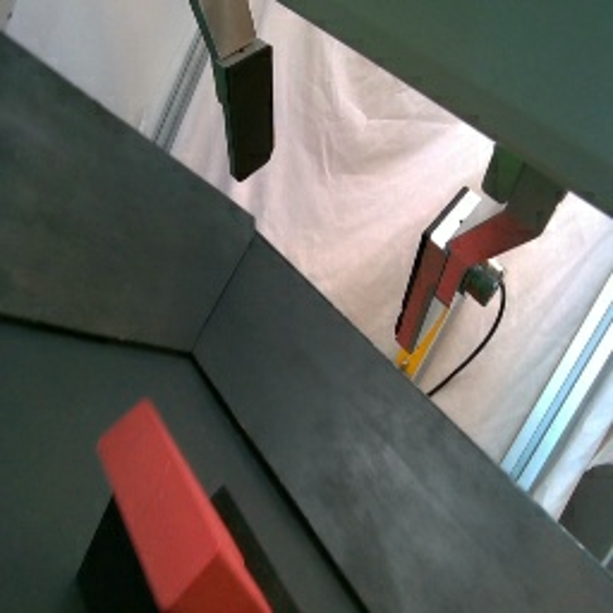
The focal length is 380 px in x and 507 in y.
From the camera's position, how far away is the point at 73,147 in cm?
40.1

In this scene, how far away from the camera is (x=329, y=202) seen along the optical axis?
73.8cm

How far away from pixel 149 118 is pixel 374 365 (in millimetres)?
819

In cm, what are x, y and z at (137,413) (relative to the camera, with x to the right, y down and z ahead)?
(-7.1, 3.4, 16.3)

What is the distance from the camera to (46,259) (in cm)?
36.6

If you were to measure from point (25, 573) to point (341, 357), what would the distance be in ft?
1.238

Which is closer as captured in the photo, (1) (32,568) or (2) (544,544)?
(1) (32,568)

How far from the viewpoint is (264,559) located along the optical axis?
0.271m

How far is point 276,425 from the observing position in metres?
0.454

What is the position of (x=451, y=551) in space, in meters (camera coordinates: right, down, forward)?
(0.155, 0.186, 0.378)

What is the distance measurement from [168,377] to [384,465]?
0.873 ft

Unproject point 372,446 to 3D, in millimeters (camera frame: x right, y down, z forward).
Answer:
(86, 122, 442)

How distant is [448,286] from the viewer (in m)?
0.106

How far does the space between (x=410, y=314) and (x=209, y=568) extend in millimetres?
97

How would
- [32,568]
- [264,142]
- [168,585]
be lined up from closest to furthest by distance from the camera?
[168,585]
[264,142]
[32,568]

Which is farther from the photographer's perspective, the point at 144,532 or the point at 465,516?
the point at 465,516

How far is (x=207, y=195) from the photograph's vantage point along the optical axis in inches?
22.51

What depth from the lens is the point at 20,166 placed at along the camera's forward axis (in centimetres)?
35.4

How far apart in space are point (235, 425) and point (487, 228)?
0.408 m

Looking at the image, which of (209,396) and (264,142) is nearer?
(264,142)

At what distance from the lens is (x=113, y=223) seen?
0.432m

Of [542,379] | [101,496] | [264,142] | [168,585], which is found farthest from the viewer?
[542,379]

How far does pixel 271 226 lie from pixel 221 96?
2.151ft
